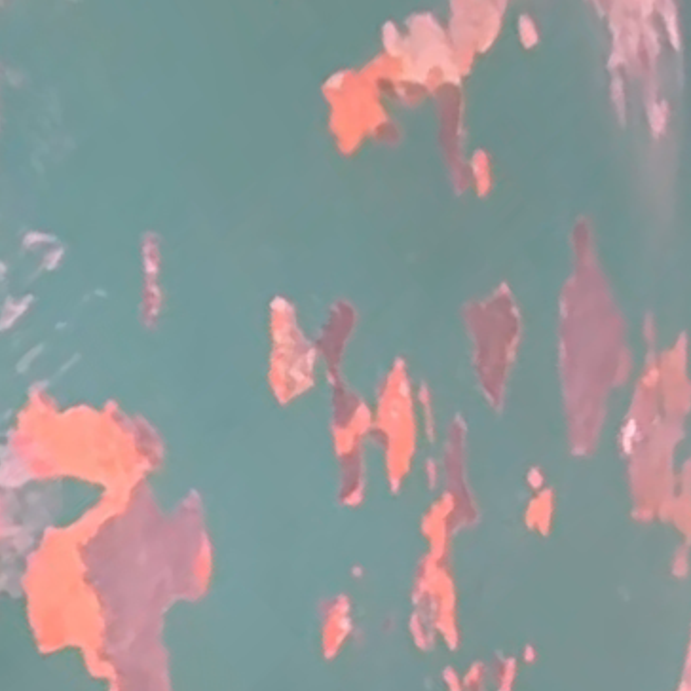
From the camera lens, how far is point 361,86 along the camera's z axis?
0.60 m

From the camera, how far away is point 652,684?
970 millimetres

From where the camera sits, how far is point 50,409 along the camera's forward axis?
0.45 m

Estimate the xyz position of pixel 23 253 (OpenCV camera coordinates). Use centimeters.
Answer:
(-11.1, -3.1, 44.0)

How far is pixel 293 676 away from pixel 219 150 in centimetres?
25.2

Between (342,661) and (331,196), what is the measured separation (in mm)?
232

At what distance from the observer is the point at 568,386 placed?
80.7cm

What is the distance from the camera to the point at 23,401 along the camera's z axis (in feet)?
1.45

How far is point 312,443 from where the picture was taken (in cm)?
58.5

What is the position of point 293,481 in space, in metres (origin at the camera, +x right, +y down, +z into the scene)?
(-0.025, 0.065, 0.578)

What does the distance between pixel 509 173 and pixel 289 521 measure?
0.27 meters

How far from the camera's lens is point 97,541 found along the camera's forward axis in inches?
18.46

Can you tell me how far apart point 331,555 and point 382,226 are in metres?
0.17

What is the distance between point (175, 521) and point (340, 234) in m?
0.17

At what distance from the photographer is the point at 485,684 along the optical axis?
0.72 m

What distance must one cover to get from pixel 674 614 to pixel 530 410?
1.126 ft

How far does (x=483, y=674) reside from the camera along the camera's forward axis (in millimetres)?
722

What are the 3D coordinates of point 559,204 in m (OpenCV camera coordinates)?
(0.137, -0.090, 0.784)
